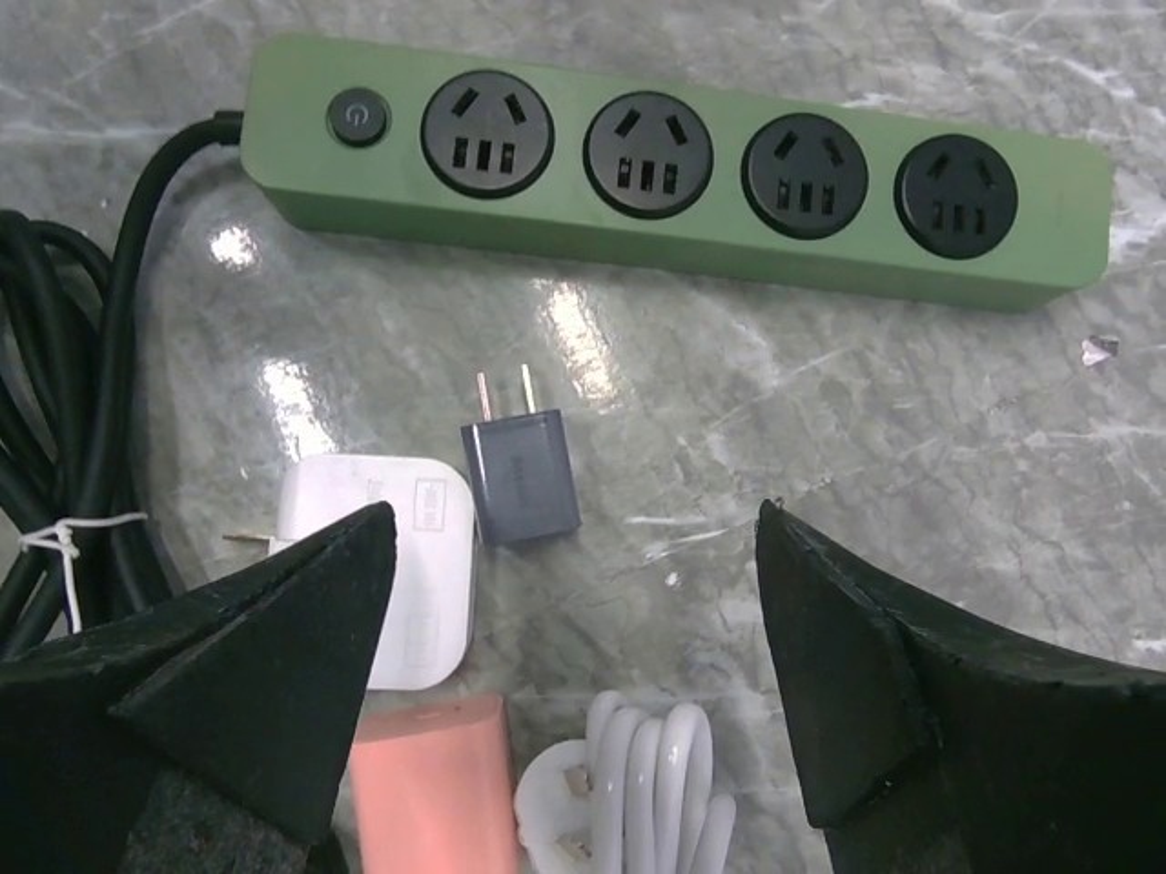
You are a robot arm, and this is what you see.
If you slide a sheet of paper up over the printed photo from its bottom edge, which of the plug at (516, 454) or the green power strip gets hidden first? The plug.
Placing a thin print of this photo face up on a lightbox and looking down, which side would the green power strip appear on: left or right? Left.
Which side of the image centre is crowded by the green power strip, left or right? Left.
